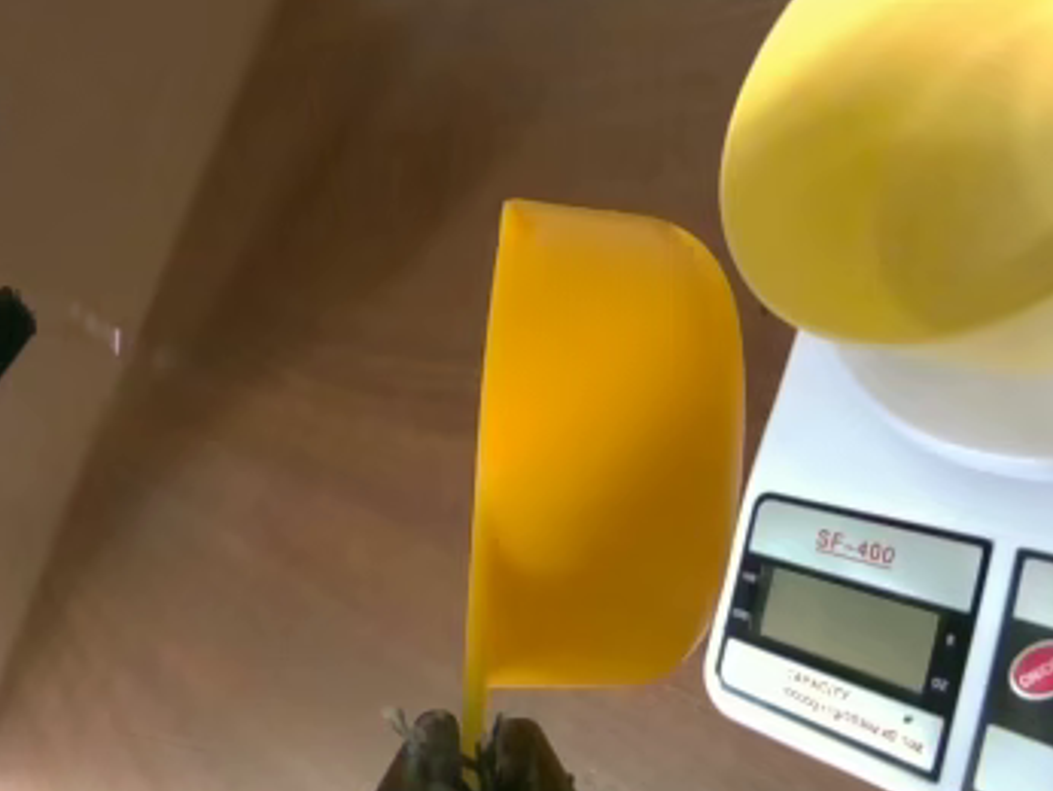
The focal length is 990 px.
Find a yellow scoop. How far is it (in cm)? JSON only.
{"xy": [610, 400], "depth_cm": 9.9}
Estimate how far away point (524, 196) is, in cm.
47.1
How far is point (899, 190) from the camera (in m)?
0.251
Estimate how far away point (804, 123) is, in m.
0.248
